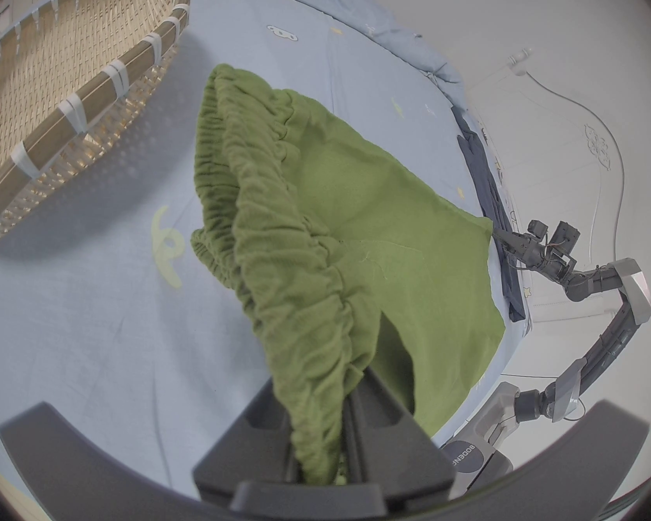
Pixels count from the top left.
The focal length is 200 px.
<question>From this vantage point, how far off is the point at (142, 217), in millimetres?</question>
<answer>99 millimetres.</answer>
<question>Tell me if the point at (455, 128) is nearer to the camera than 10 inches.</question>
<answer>No.</answer>
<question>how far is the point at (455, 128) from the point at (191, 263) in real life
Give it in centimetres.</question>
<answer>78 centimetres.</answer>
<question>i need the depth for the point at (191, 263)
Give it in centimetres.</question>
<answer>11 centimetres.</answer>
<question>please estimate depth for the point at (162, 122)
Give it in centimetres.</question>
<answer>11 centimetres.</answer>
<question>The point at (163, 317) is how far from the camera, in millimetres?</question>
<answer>100 millimetres.</answer>
